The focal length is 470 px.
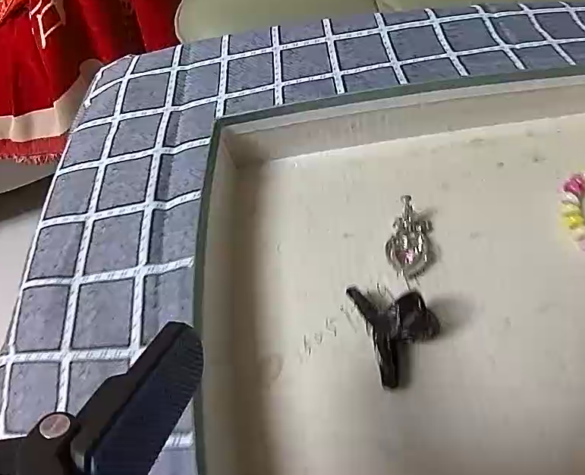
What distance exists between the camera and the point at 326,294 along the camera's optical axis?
0.20 m

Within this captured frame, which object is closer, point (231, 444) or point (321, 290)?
point (231, 444)

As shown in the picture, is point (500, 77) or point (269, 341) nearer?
point (269, 341)

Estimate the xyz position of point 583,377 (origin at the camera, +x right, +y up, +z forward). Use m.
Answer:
(0.107, -0.057, 0.149)

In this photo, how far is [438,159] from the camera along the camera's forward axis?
0.23 m

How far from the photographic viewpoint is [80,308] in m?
0.22

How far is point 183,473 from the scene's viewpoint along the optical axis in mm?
170

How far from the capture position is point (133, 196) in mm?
260

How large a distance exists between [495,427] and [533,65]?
0.752 ft

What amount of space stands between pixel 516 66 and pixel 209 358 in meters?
0.25

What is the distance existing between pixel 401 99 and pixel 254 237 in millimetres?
98

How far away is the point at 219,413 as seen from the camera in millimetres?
161

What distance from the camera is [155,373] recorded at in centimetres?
9.3

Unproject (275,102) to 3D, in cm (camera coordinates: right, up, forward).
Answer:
(-1.3, 8.4, 28.6)

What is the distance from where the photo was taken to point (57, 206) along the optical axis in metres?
0.27

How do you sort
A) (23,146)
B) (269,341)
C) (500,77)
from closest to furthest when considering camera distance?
(269,341) < (500,77) < (23,146)

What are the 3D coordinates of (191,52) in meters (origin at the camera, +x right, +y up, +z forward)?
(-0.083, 0.138, 0.337)

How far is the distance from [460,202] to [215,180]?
0.12 m

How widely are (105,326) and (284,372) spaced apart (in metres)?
0.09

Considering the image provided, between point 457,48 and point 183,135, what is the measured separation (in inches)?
7.57

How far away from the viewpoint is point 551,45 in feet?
0.89

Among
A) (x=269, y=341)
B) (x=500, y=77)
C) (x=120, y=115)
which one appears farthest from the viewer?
(x=120, y=115)
